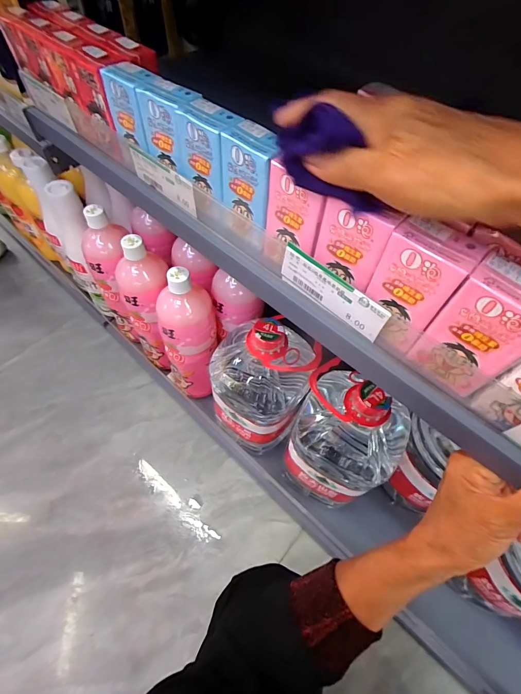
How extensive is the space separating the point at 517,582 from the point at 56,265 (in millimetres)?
1030

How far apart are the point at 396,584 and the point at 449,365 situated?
0.613 feet

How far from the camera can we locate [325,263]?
10.30 inches

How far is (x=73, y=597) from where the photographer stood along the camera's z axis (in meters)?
0.62

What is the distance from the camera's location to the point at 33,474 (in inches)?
29.13

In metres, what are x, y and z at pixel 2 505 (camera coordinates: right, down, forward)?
(-0.549, 0.337, 0.717)

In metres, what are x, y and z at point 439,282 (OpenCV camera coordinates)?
(0.109, -0.039, 0.204)

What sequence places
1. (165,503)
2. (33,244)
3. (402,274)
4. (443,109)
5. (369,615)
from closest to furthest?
(443,109)
(402,274)
(369,615)
(165,503)
(33,244)

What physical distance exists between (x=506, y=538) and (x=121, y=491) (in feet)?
2.28

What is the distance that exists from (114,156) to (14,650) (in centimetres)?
80.5

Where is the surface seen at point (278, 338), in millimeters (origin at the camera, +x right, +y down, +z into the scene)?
(22, -11, 412)

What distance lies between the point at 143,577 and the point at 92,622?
0.349ft

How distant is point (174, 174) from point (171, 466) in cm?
61.8

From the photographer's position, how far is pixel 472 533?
23.7 cm

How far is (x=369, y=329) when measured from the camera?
25.8 cm

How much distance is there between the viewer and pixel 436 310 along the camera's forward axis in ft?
0.71

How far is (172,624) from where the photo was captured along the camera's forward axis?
621 millimetres

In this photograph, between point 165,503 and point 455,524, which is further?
point 165,503

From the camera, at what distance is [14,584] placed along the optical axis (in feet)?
2.09

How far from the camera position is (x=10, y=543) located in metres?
0.67

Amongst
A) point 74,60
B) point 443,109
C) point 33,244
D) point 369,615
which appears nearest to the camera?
point 443,109

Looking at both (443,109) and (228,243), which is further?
(228,243)

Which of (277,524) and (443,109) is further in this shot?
(277,524)
